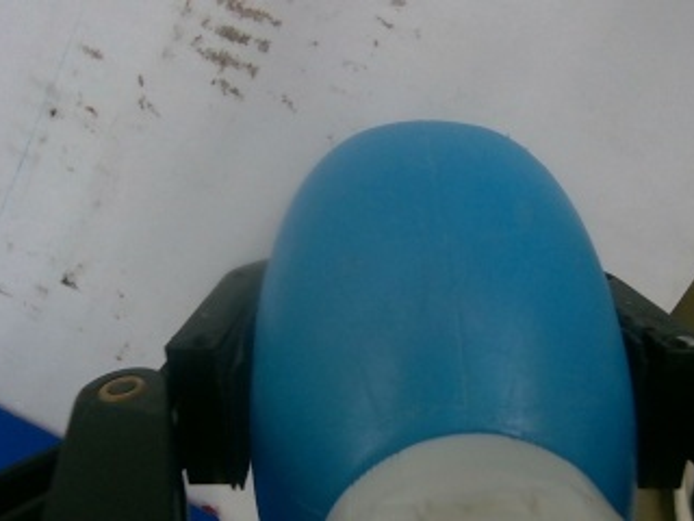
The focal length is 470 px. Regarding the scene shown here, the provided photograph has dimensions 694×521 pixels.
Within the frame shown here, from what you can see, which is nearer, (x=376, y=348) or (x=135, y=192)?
(x=376, y=348)

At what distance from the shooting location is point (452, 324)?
0.07 m

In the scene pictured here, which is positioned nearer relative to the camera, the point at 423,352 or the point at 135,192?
the point at 423,352

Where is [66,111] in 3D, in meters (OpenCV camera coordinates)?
(-0.124, -0.066, 0.212)

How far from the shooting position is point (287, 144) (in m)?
0.21

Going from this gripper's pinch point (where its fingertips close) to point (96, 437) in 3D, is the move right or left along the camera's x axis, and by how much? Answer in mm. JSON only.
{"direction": "left", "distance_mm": 47}

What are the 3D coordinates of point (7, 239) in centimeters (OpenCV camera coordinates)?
(-15.7, -1.0, 22.3)

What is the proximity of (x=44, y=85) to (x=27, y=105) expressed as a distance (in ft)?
0.04

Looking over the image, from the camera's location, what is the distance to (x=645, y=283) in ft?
0.70

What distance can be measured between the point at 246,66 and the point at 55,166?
98 mm

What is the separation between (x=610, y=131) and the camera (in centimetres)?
20.3

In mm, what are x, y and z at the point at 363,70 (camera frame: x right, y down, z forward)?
(7, -82, 203)

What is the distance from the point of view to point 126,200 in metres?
0.22

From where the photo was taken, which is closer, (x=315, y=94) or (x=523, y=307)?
(x=523, y=307)

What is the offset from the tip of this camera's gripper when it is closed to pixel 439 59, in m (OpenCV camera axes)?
(0.024, -0.094, 0.089)

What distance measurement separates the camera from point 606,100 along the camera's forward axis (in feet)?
0.66

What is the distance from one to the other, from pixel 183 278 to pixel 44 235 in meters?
0.07

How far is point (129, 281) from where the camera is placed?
0.22m

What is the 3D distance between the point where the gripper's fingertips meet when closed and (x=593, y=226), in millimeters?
142

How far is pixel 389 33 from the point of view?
0.20m

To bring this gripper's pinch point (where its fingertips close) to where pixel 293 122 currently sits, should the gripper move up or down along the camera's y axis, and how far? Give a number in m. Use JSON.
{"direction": "up", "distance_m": 0.067}

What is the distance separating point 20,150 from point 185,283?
9.3 centimetres

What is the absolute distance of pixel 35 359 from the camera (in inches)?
9.15

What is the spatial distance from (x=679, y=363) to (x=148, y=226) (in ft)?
0.69

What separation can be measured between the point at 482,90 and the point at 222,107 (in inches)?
4.51
